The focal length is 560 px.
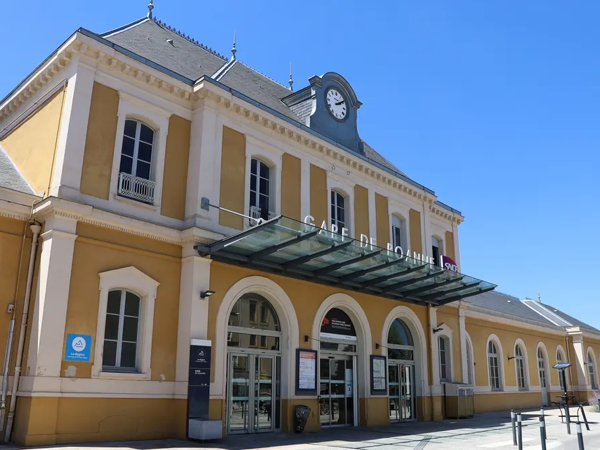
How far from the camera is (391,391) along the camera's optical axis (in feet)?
60.8

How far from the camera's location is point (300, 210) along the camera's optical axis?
1670 cm

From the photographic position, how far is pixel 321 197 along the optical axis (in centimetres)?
1759

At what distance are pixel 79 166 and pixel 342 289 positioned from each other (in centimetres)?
863

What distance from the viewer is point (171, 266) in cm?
1335

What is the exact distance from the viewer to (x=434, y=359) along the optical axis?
20.4 meters

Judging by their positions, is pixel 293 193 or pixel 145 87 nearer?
pixel 145 87

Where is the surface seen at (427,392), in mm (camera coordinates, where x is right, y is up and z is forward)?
(4517, -5950, 19710)

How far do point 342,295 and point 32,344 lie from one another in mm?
9059

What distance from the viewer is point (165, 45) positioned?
17258 mm

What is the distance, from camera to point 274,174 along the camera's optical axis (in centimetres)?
1622

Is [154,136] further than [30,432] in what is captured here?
Yes

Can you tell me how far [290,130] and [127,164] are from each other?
17.2 ft

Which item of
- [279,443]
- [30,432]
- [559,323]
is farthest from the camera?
[559,323]

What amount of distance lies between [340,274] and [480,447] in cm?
629

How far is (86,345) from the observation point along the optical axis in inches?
448

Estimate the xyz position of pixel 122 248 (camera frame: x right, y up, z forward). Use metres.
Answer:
(-3.95, -0.53, 12.44)

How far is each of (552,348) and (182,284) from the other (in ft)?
86.0

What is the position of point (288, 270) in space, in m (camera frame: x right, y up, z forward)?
(-0.31, -1.24, 15.25)

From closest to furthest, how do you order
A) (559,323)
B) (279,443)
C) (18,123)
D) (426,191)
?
(279,443) → (18,123) → (426,191) → (559,323)

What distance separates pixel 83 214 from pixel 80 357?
2.94 meters

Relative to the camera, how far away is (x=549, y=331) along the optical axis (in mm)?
32264

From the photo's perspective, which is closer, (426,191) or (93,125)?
(93,125)
